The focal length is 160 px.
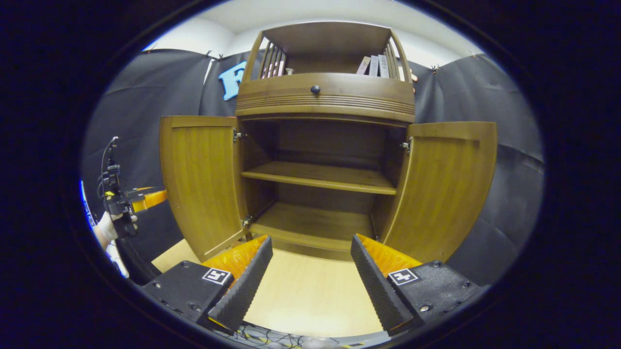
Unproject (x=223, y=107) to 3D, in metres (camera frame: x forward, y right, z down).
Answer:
(1.012, -0.721, -0.663)

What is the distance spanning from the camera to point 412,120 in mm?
410

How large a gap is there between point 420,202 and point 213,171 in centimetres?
68.1

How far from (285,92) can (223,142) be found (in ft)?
1.01

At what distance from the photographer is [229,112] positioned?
1036mm

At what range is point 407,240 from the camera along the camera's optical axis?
385mm

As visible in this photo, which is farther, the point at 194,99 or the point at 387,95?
the point at 194,99

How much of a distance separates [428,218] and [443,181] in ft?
0.39

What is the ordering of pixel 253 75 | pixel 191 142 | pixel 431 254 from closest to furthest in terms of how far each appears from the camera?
pixel 431 254
pixel 191 142
pixel 253 75

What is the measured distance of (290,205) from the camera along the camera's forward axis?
1.09 m

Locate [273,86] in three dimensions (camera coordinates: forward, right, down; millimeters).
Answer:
(463, -138, -381)

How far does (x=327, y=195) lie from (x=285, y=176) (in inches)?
18.46

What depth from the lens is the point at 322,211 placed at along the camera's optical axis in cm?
103.9

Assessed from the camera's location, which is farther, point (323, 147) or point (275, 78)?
point (323, 147)

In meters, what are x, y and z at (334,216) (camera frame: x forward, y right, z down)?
(0.966, 0.150, 0.285)

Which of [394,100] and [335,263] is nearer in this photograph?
[394,100]

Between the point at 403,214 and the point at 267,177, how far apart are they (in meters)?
0.54

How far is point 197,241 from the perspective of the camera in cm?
42.6

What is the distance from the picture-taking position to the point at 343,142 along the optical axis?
924 millimetres

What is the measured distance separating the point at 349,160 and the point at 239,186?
2.168 ft

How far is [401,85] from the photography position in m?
0.38

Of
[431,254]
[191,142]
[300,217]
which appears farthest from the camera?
[300,217]

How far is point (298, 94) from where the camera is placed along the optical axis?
1.504ft
